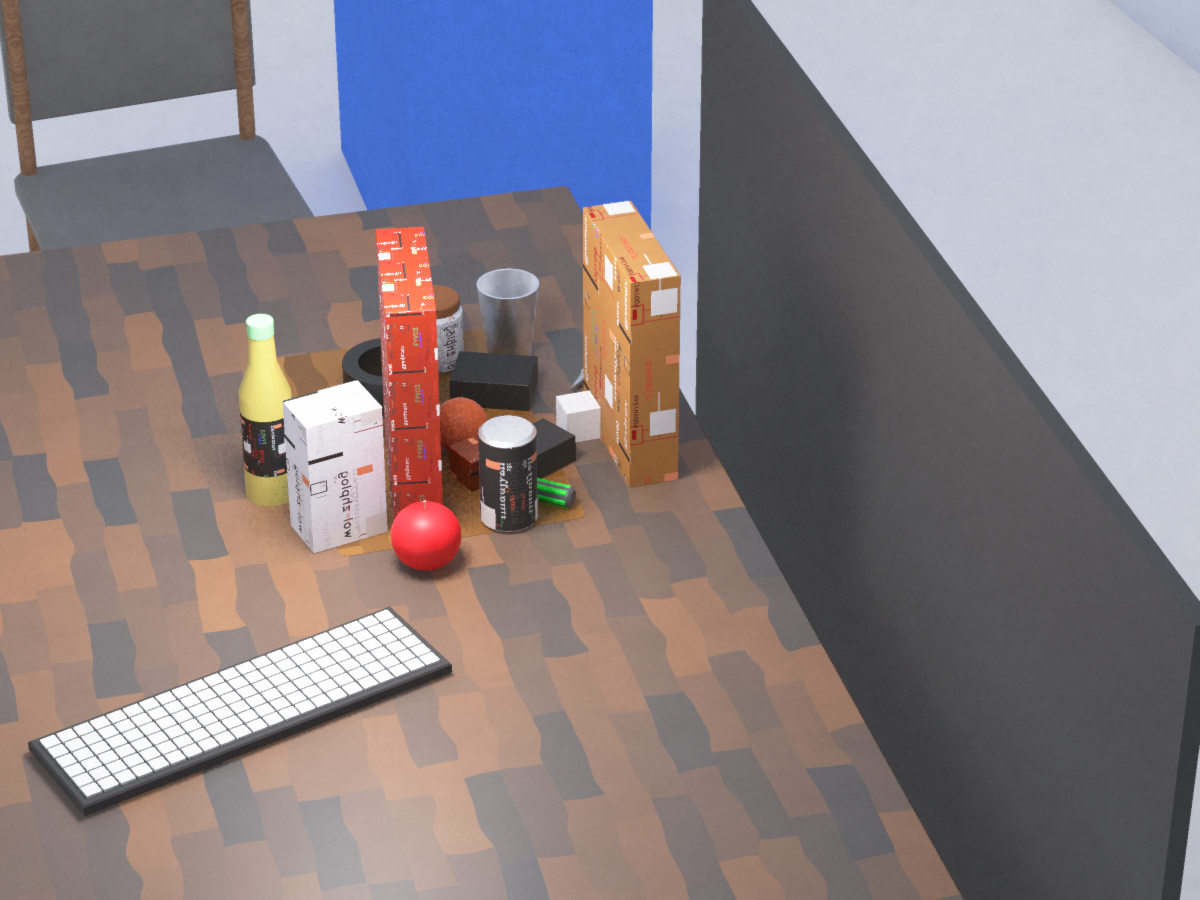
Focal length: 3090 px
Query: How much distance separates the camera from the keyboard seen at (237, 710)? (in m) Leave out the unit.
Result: 3.23
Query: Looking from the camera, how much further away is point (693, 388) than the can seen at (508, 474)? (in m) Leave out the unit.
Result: 2.01
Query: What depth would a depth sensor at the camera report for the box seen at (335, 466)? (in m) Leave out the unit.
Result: 3.46
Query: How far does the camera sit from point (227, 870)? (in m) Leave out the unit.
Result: 3.04
